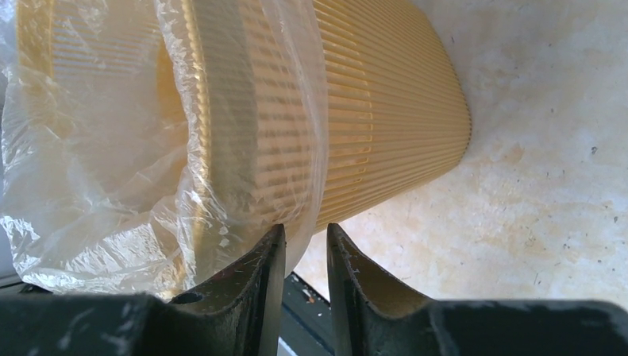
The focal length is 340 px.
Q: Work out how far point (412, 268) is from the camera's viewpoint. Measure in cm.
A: 39.1cm
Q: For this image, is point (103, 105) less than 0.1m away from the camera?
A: No
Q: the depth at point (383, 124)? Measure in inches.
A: 7.5in
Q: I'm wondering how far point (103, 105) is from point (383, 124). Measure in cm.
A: 18.0cm
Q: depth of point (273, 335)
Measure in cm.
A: 11.2cm
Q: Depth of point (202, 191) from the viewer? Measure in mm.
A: 100mm
